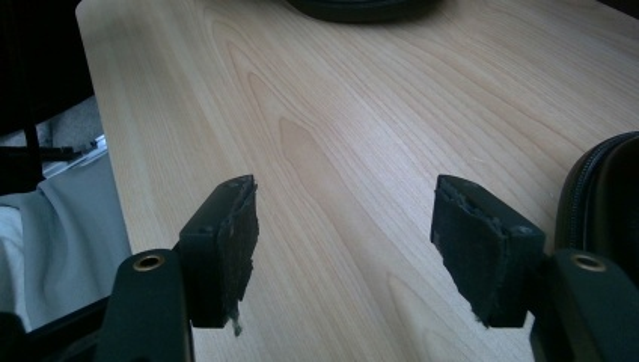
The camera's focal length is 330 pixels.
the camera and the spot at pixel (332, 121) more than 40 cm apart? (Y/N)
N
Pick the nearer of the spot at pixel (276, 264) and the spot at pixel (296, 42).
spot at pixel (276, 264)
Would you say the spot at pixel (626, 115) or the spot at pixel (15, 228) is farther from the camera?
spot at pixel (15, 228)
Compute the norm of the vector from the spot at pixel (15, 228) to the spot at pixel (332, 121). I need it in centimetres. Digits only.
23.0
Depth to the spot at pixel (193, 160), please. I need it in centimetres. Digits only.
23.2
